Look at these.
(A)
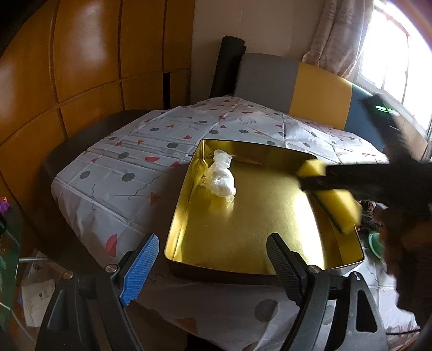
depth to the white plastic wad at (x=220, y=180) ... 10.8 inches
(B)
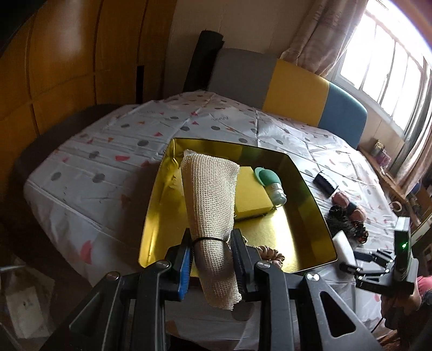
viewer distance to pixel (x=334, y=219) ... 11.7 inches
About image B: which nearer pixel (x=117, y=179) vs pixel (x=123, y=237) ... pixel (x=123, y=237)
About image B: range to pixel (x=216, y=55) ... 33.1 inches
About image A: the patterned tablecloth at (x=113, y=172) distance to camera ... 13.0 inches
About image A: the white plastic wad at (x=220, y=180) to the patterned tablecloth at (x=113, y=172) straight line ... 9.7 inches
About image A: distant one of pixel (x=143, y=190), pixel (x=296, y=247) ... pixel (x=143, y=190)
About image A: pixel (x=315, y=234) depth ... 9.5 inches
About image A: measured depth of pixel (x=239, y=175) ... 13.5 inches
